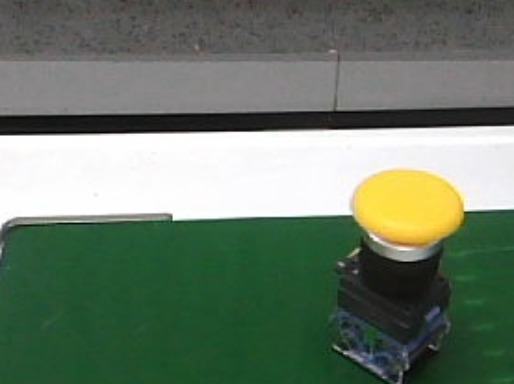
Judging by the image, how wide do you think the yellow button seen at column 411, row 208 is in mm? Digits only. -> 36
The yellow button seen at column 411, row 208 is how far from the camera in mm? Digits only. -> 300
